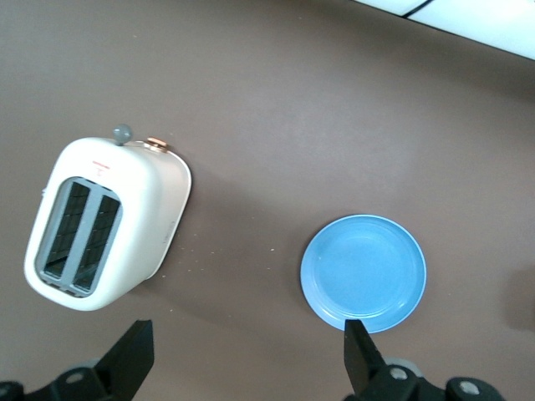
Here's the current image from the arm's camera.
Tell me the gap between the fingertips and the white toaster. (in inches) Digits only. 11.9
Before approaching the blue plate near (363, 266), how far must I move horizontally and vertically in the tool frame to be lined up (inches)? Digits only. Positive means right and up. (6.5, -3.0)
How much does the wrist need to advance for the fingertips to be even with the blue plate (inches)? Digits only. 14.6
